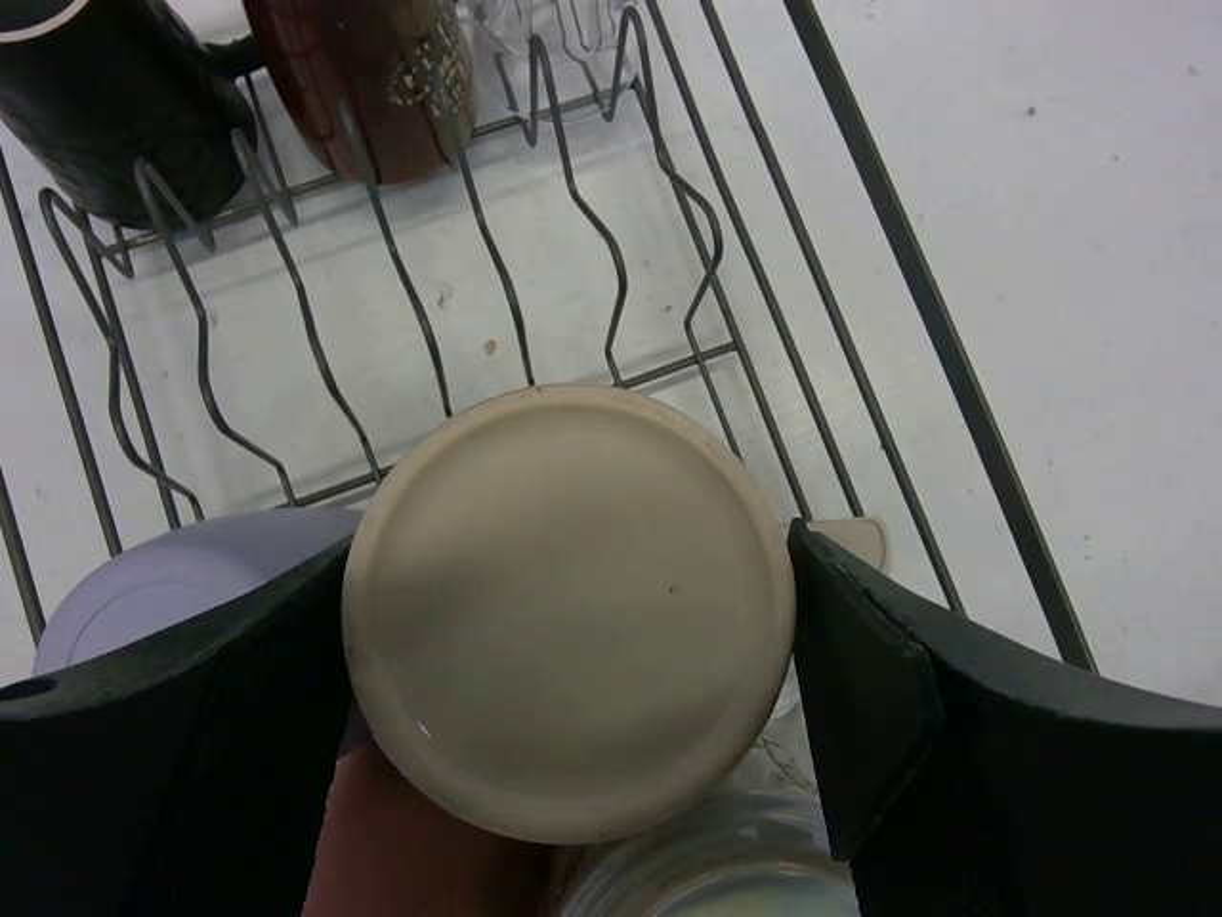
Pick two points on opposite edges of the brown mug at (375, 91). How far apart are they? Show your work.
Physical span ≈ 6.1 cm
Edge pixels: (279, 91), (472, 91)
Span in the image = 472 - 279 = 193 px
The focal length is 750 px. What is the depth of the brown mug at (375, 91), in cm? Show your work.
Distance = focal length × physical span / span in the image = 750 × 6.1 / 193 = 23.7 cm
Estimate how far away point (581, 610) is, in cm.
11.8
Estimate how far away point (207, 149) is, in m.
0.24
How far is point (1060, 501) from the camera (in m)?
0.29
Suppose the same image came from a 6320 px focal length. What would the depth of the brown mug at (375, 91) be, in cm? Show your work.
Distance = focal length × physical span / span in the image = 6320 × 6.1 / 193 = 199.8 cm
